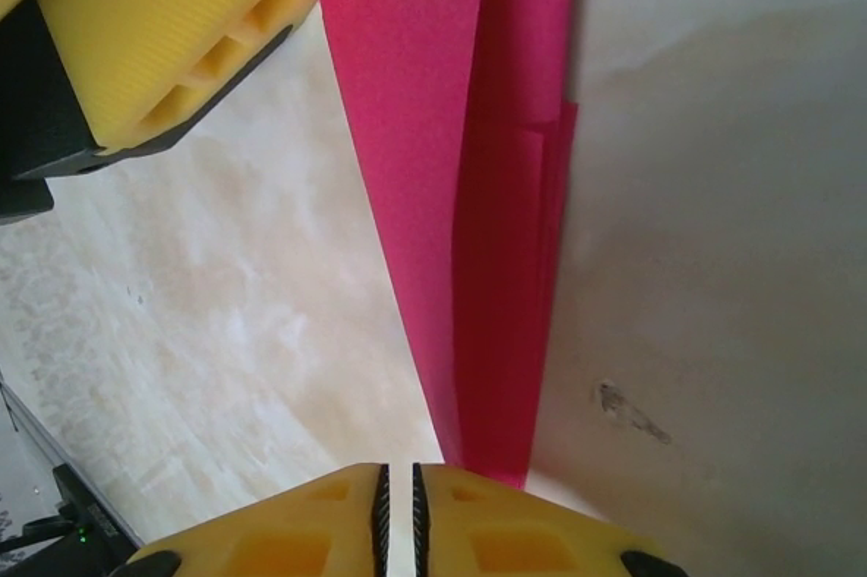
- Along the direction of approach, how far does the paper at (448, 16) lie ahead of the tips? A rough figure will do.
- The paper at (448, 16) is 2 centimeters ahead.
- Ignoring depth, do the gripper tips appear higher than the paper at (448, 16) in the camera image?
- No.
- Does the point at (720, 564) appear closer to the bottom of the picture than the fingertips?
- Yes.
